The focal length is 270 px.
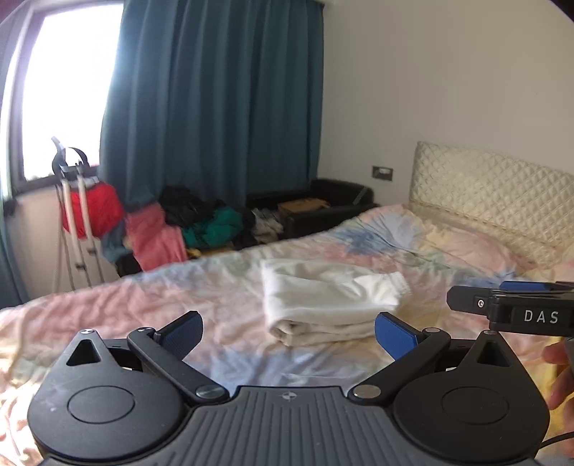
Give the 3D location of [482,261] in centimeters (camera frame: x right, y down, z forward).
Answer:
(70.9, 4.3, 79.7)

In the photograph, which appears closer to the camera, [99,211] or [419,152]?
[99,211]

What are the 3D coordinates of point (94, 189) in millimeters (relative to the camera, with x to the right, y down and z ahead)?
(-969, -299, 1045)

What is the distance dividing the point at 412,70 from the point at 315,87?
33.74 inches

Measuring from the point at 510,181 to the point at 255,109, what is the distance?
1.64 meters

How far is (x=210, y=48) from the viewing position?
134.6 centimetres

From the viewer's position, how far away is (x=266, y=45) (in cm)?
152.9

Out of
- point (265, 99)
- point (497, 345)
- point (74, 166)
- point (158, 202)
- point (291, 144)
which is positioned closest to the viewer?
point (497, 345)

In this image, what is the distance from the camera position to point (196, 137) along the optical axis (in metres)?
1.53

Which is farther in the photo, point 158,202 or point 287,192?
point 287,192

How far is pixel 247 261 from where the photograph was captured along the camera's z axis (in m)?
0.82

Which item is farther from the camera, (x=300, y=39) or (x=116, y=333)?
(x=300, y=39)

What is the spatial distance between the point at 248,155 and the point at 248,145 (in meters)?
0.07

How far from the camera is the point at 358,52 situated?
149.9 centimetres

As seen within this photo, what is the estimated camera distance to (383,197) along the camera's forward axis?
1671mm

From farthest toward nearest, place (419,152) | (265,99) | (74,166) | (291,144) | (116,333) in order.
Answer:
(291,144) → (265,99) → (419,152) → (74,166) → (116,333)

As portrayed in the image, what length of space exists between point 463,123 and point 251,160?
139.8 centimetres

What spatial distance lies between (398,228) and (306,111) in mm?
1369

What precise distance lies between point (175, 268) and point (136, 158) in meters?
1.03

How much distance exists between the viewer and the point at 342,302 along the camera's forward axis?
595 mm

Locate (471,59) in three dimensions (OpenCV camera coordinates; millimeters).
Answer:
(983, -1026, 900)

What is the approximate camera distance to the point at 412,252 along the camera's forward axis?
38.01 inches

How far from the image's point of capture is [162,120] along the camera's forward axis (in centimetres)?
135.6
